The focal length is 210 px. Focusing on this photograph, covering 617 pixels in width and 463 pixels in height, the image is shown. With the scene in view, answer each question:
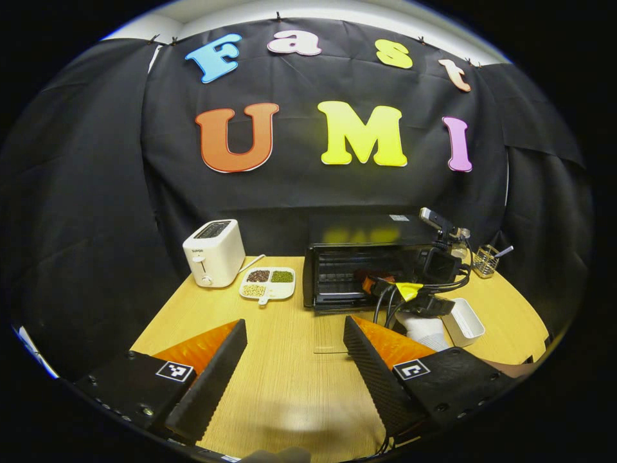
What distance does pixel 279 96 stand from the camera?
560 mm

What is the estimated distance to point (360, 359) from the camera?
0.324 feet

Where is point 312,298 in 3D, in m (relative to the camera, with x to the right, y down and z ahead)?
(0.009, 0.164, 0.419)

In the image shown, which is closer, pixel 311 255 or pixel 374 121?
pixel 311 255

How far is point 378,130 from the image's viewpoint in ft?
2.047

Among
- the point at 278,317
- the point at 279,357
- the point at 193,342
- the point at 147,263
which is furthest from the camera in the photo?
the point at 147,263

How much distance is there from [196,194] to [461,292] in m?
0.904

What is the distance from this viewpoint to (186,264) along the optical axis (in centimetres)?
70.8

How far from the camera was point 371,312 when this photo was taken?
413 millimetres

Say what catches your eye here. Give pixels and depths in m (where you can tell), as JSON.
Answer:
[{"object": "oven", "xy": [366, 265]}, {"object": "table", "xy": [279, 386], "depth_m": 0.240}]

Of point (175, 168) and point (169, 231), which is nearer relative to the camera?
point (175, 168)

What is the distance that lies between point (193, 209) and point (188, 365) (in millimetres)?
688

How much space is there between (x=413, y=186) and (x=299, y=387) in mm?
765

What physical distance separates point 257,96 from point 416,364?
801 mm

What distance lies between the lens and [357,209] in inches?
27.48

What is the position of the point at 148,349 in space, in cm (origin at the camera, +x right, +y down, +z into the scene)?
(-32.6, 27.7, 25.4)

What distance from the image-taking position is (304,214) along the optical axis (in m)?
0.692

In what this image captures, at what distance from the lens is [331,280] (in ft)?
1.560
